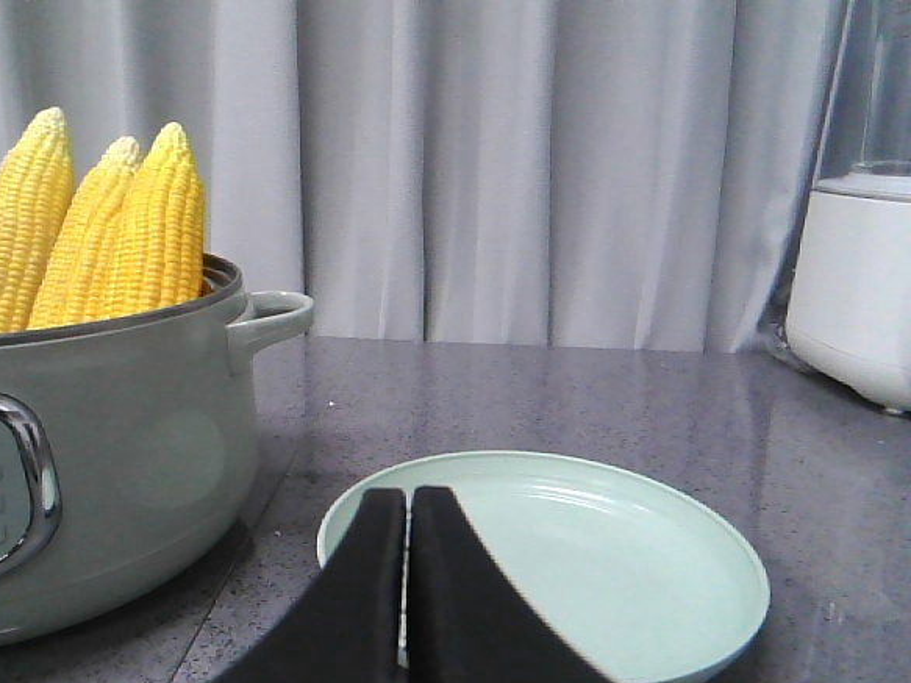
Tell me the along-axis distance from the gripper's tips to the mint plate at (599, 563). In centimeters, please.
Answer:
20.8 cm or so.
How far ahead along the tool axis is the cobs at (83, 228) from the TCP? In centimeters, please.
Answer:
The cobs at (83, 228): 32.1 cm.
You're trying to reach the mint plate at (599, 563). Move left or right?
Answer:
Right, I think.
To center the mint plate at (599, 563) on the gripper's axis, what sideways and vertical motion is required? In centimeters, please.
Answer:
Move 9.4 cm to the right and 15.8 cm down.
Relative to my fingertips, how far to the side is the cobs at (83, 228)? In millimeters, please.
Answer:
Approximately 173 mm to the left.
